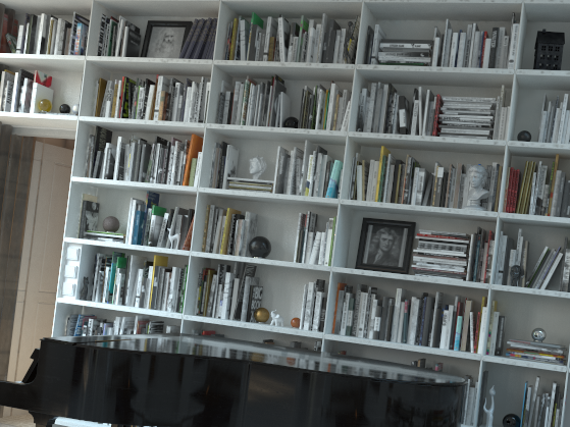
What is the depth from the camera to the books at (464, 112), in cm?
489.2
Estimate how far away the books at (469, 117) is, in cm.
488.7
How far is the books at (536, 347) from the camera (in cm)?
465.8
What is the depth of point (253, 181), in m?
5.273
